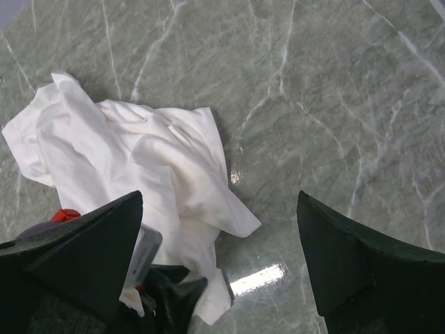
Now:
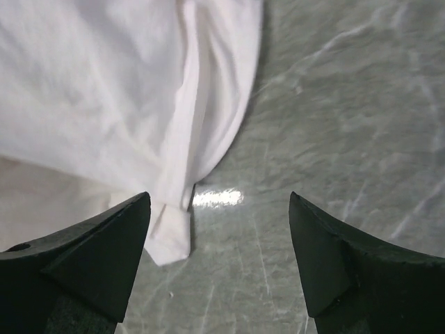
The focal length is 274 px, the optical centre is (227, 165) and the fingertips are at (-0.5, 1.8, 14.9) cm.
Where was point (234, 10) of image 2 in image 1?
[194, 118]
